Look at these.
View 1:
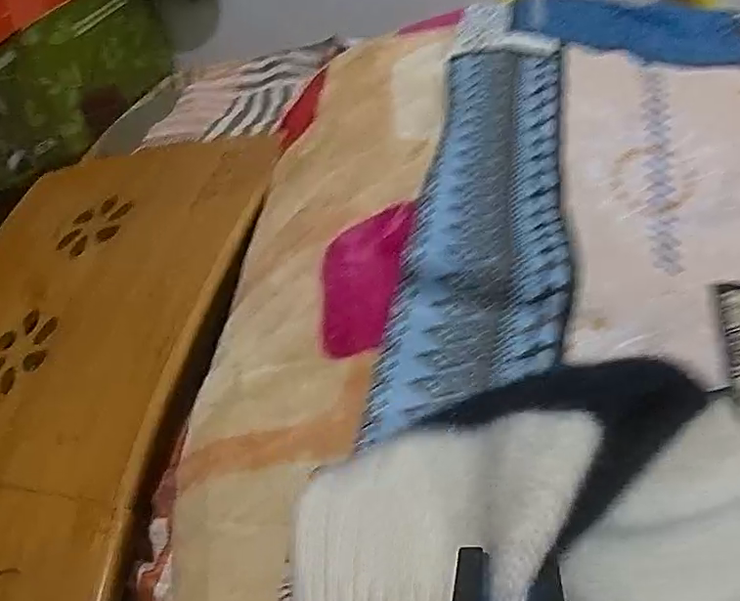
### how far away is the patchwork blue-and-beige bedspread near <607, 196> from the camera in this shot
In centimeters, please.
35.6 centimetres

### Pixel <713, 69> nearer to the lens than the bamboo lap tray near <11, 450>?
no

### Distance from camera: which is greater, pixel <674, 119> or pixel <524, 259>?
pixel <674, 119>

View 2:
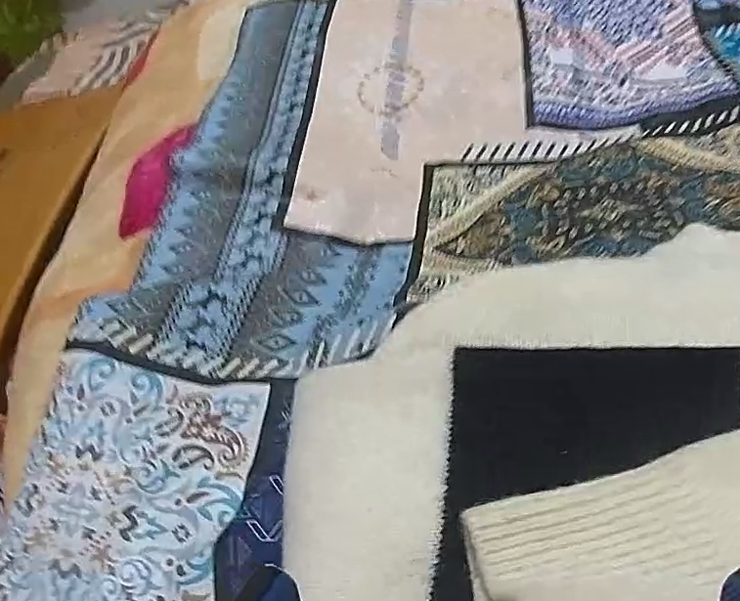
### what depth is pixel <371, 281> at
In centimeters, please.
36.5 centimetres

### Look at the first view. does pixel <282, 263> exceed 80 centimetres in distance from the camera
no

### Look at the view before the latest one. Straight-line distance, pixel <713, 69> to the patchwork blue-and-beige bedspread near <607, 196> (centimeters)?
18.1 centimetres

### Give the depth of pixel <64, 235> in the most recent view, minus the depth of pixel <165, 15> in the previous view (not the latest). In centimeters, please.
-84.0 centimetres

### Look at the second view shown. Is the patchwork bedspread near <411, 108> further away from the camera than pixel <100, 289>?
yes

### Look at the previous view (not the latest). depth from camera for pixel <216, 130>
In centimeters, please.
65.0 centimetres

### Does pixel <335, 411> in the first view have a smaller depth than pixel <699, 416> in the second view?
no

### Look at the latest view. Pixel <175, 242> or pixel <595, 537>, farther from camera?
pixel <175, 242>

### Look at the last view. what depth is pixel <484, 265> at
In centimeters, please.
33.7 centimetres

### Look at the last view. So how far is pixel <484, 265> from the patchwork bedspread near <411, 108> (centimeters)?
18.5 centimetres

